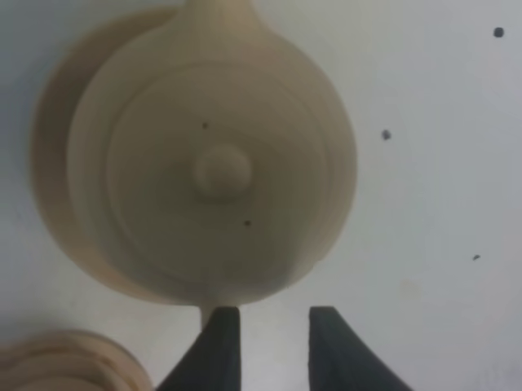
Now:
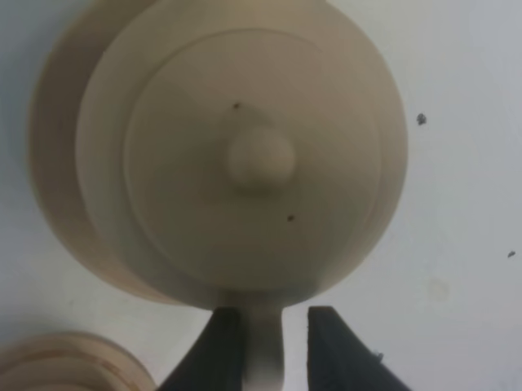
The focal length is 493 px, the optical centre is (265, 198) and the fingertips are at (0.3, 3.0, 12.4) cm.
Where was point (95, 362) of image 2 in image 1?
[94, 357]
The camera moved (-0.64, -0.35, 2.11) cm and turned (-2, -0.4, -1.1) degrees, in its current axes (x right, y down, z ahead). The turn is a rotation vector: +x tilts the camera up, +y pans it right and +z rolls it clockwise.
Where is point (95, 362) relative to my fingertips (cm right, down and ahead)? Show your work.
In image 1: (94, 357)
Lens distortion: small
Corrected for the turn = (94, 357) rotated by (2, 0.4, 1.1) degrees = (97, 335)
Parallax in y = 335 - 362 = -27 px
Pixels from centre = 335 - 198 = 137 px
Depth = (focal length · move down - pixels from centre · move ahead) / parallax = (493 · (-0.35) - 137 · 2.11) / (-27) = (-172.55 - 289.07) / (-27) = -461.62 / (-27) = 17.1 cm
Right of the camera = (x - centre x) · depth / focal length = (95 - 265) · 17.1 / 493 = -5.9 cm
Down from the camera = (y - centre y) · depth / focal length = (362 - 198) · 17.1 / 493 = 5.7 cm
From the fingertips = (right, down, depth) - fingertips = (-5.9, 5.7, 17.1) - (0.3, 3.0, 12.4) = (-6.2, 2.7, 4.7) cm
Between the fingers? no
